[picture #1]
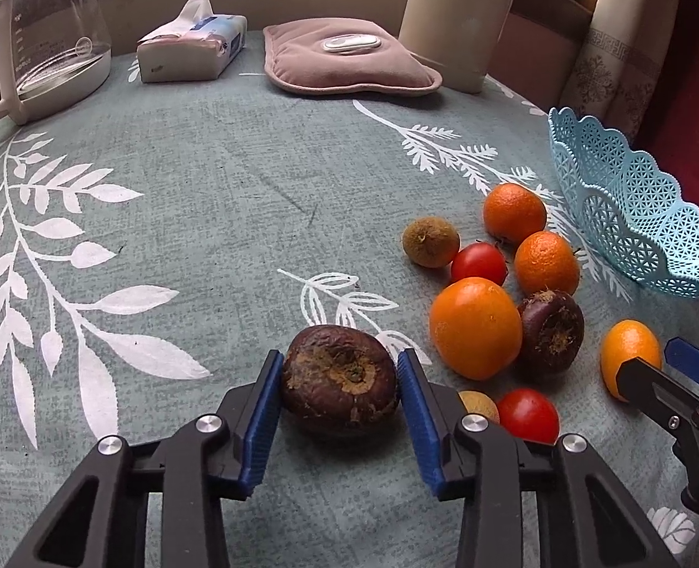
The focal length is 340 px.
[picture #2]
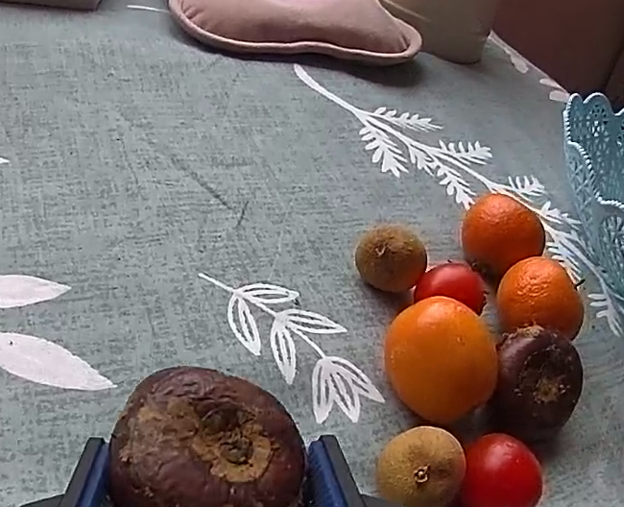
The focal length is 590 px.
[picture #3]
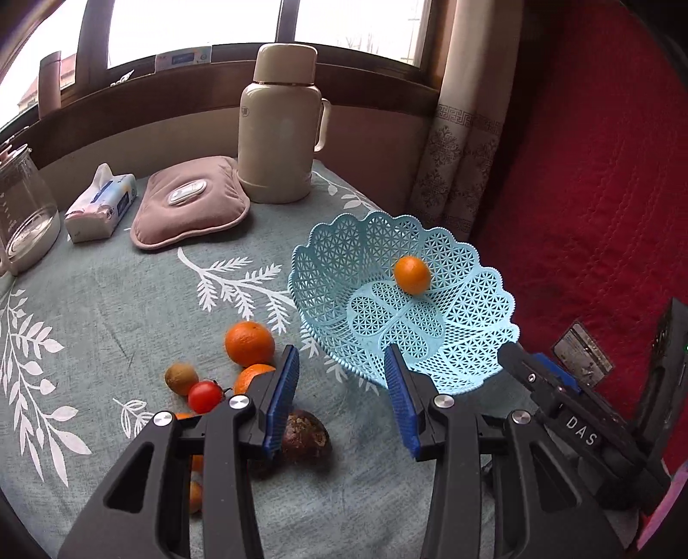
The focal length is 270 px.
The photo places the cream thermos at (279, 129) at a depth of 31.5 cm.
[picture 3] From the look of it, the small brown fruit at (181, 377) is 16.1 cm from the camera.
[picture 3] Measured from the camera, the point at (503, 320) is 22.2 cm away.
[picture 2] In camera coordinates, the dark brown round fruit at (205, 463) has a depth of 10.3 cm.
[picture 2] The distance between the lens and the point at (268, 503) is 10.3 cm.
